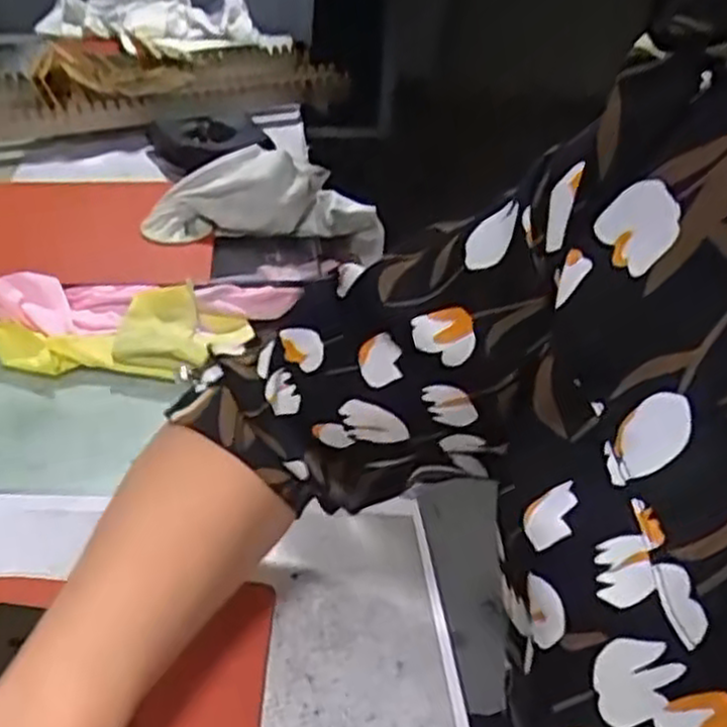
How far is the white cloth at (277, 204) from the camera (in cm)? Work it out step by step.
Opposite edges: (141, 223), (383, 246)
Physical span ≈ 21.4 cm
Span in pixels = √((383 - 141)² + (246 - 223)²) = 243 px
Focal length ≈ 780 px
Depth = focal length × physical span / span in pixels = 780 × 21.4 / 243 = 68.7 cm
